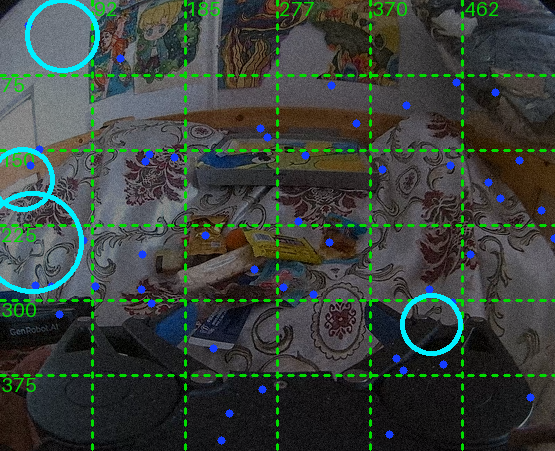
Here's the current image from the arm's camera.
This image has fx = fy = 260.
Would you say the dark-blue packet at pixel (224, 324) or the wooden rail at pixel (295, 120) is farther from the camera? The wooden rail
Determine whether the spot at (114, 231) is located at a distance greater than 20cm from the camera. Yes
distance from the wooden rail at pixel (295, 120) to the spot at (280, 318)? 55.6cm
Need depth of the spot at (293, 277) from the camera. 32.6cm
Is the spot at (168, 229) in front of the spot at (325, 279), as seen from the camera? No
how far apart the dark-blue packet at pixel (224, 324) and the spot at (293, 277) 11.5cm
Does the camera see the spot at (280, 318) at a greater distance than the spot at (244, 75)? No
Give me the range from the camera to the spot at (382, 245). 38.3cm
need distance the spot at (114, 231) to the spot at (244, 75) 57.3cm
